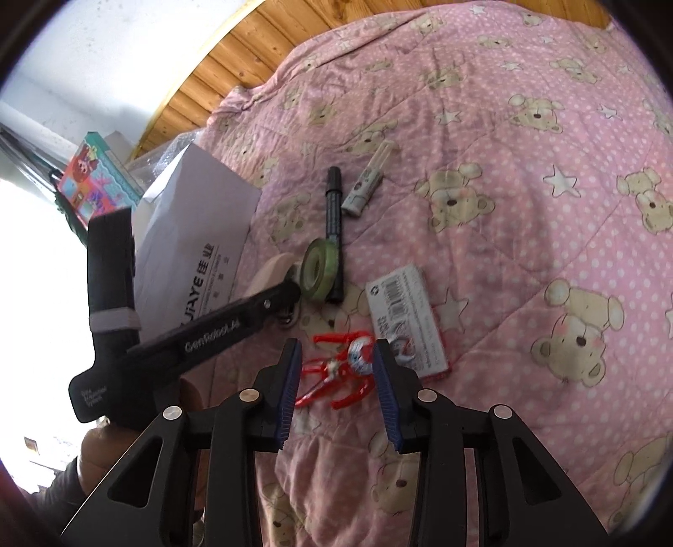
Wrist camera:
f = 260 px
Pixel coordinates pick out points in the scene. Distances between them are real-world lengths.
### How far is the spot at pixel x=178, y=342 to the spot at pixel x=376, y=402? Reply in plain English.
4.8 inches or so.

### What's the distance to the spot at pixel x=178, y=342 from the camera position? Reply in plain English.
Roughly 4.1 inches.

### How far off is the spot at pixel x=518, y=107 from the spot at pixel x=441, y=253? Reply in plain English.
Looks like 6.7 inches.

